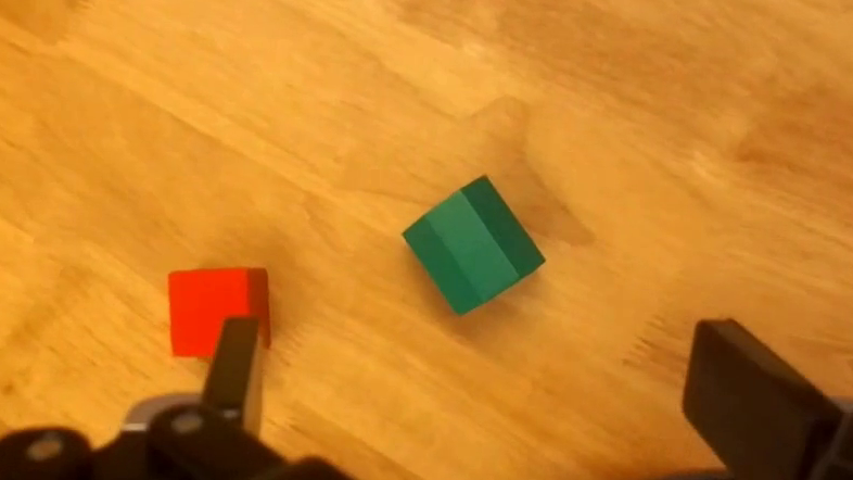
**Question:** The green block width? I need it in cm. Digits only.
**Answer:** 3.7

